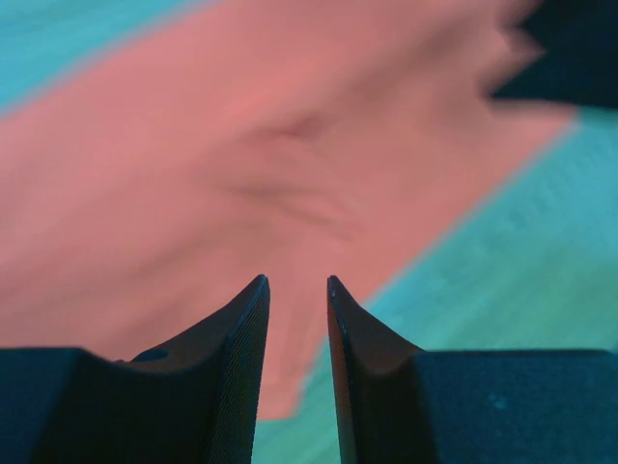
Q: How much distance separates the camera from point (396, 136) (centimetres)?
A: 26.0
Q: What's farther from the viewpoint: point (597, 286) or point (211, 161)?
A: point (597, 286)
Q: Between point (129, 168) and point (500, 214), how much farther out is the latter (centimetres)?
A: 10.4
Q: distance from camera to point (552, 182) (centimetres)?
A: 32.3
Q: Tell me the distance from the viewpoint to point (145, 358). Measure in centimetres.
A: 7.1
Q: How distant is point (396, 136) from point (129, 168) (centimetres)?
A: 17.0
